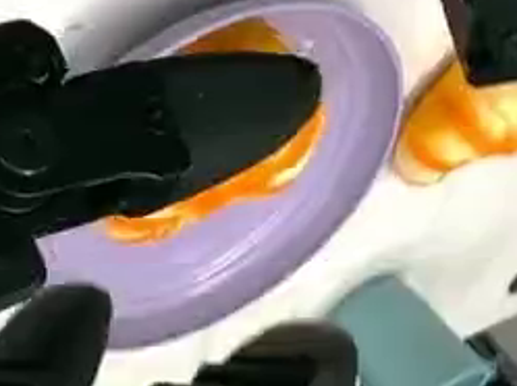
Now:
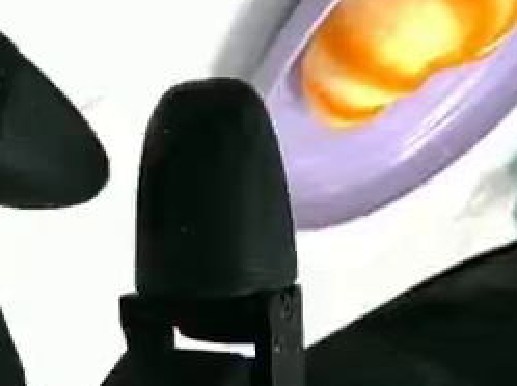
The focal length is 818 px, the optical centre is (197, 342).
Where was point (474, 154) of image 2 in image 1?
[275, 298]
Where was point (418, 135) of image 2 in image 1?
[216, 270]
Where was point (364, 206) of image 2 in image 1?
[154, 332]
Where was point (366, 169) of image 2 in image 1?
[159, 294]
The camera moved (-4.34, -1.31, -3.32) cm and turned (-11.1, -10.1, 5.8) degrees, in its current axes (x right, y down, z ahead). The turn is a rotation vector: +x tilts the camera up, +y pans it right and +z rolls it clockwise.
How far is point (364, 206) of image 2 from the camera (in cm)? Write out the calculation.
Match in image 1: (154, 332)
Lens distortion: small
With the camera's turn undone = (154, 332) rotated by (11.1, 10.1, -5.8) degrees = (291, 168)
Disparity in x = 291 - 364 = -73 px
Pixels from centre = 291 - 197 = 94 px
Depth = (focal length · move right - pixels from centre · move ahead) / disparity = (818 · (-4.34) - 94 · (-3.32)) / (-73) = (-3550.12 - (-312.08)) / (-73) = -3238.04 / (-73) = 44.4 cm
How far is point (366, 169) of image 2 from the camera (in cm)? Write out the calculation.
Match in image 1: (159, 294)
Lens distortion: small
With the camera's turn undone = (159, 294) rotated by (11.1, 10.1, -5.8) degrees = (292, 127)
Disparity in x = 292 - 366 = -74 px
Pixels from centre = 292 - 197 = 95 px
Depth = (focal length · move right - pixels from centre · move ahead) / disparity = (818 · (-4.34) - 95 · (-3.32)) / (-74) = (-3550.12 - (-315.4)) / (-74) = -3234.72 / (-74) = 43.7 cm
